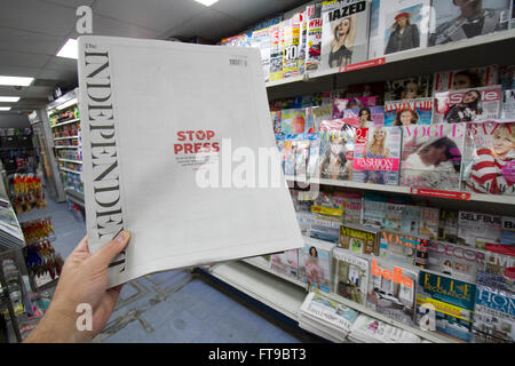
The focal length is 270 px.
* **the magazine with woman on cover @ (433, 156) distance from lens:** 100.1cm.
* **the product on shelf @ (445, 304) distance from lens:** 108.9cm.
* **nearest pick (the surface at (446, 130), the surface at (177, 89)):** The surface at (177, 89).
